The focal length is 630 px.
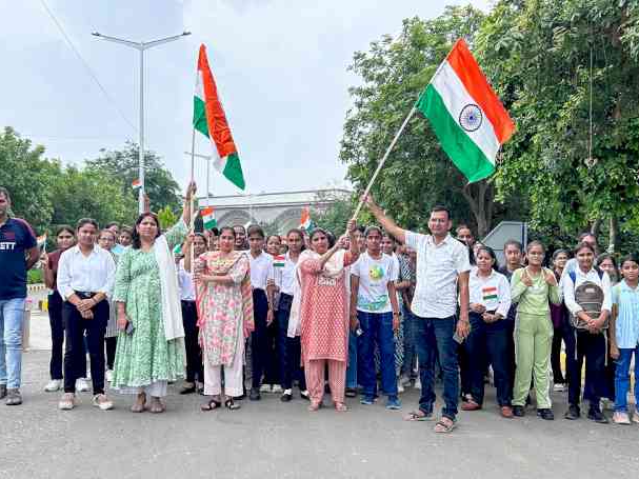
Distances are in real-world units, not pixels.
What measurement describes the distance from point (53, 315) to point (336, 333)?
310cm

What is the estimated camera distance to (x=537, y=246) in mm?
6285

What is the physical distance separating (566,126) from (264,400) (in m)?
5.59

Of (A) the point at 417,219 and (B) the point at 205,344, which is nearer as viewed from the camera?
(B) the point at 205,344

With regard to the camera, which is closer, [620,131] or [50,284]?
[50,284]

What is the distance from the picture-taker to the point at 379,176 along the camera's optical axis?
21.0 m

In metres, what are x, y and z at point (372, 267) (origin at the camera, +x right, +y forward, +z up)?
(0.56, 6.74, -0.31)

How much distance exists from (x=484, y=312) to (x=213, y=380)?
9.25 ft

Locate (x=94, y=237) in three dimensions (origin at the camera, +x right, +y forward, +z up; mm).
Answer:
(-2291, 6416, 21)

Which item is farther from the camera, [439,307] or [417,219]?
[417,219]

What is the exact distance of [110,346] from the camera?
7.50 metres

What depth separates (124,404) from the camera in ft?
20.5

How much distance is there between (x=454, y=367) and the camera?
566 centimetres

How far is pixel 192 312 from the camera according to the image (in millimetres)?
7182

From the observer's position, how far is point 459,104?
241 inches

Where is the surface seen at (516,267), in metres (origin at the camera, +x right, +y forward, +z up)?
(2.13, 6.78, -0.31)

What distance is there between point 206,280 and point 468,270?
2528mm

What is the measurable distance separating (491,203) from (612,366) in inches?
615

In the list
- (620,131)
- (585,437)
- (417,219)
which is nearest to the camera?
(585,437)

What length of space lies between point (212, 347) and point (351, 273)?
5.36 feet

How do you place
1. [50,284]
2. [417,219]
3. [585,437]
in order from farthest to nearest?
1. [417,219]
2. [50,284]
3. [585,437]

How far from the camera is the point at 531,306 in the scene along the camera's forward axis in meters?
6.29

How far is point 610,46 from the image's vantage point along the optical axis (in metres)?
7.51
